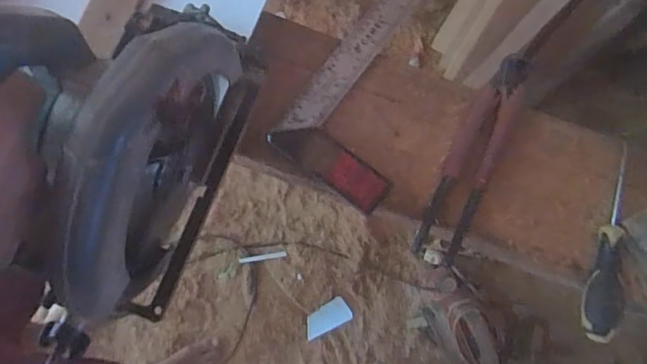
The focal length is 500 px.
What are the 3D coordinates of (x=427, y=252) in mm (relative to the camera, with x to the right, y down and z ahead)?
(244, 165, 1165)

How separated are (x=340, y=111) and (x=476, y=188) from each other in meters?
0.151

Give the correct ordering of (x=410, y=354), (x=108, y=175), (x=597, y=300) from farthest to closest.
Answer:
1. (x=410, y=354)
2. (x=597, y=300)
3. (x=108, y=175)

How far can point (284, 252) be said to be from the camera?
1.197 meters

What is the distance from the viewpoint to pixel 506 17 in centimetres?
96.2

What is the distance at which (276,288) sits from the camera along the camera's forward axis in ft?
3.863

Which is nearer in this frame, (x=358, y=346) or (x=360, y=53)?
(x=360, y=53)

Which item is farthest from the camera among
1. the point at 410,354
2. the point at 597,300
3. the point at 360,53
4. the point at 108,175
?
the point at 410,354

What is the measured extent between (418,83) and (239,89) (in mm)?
187

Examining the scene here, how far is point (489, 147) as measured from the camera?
0.484 meters

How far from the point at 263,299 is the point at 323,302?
14.3 centimetres

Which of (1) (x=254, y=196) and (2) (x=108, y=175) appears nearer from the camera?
(2) (x=108, y=175)

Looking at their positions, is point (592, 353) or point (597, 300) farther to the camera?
point (592, 353)

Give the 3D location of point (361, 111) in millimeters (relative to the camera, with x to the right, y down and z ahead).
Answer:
(38, -70, 496)

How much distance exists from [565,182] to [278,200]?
0.808 meters

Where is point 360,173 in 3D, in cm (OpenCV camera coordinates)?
(3.6, -0.8, 47.8)

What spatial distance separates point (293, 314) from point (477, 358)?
420mm

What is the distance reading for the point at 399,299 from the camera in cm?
116.2

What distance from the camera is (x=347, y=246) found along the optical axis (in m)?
1.184

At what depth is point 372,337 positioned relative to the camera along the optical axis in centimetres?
115.2

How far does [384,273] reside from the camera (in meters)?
1.171

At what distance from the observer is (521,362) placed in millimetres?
1117

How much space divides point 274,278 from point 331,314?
0.157 m
